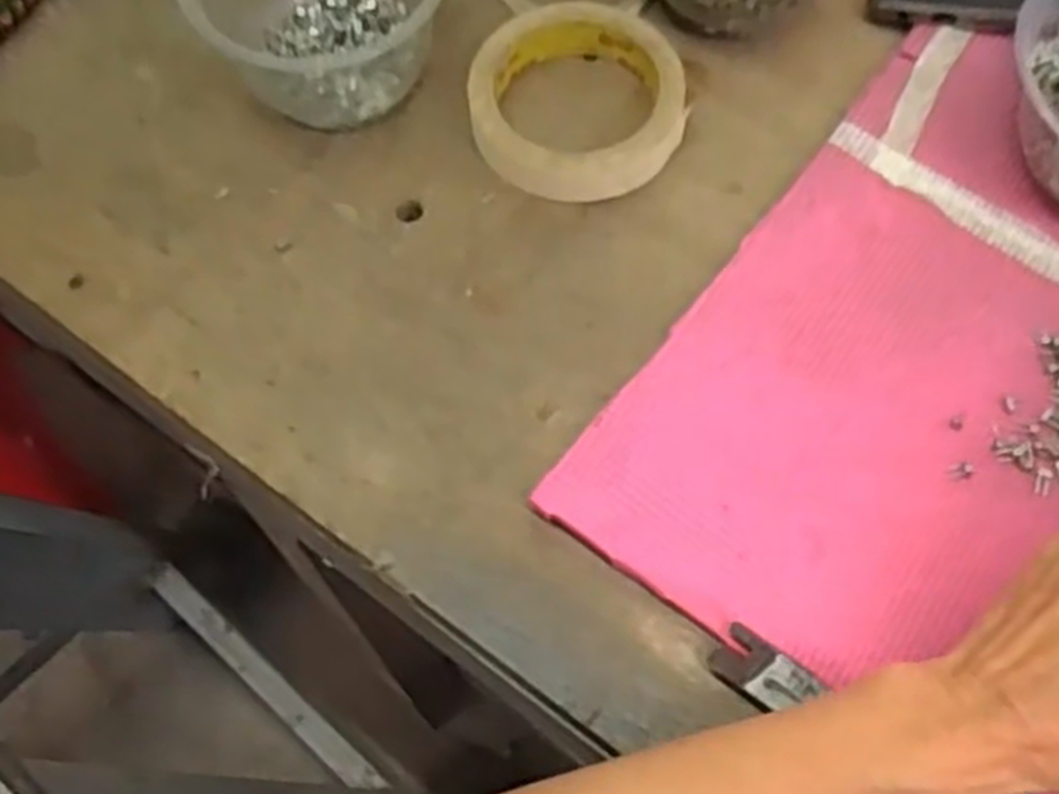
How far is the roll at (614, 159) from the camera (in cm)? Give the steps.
Edge pixels: (467, 106), (688, 106)
True span ≈ 10.2 cm
Span in the image = 688 − 467 = 221 px
Focal length ≈ 1060 px
Depth = focal length × true span / span in the image = 1060 × 10.2 / 221 = 48.9 cm
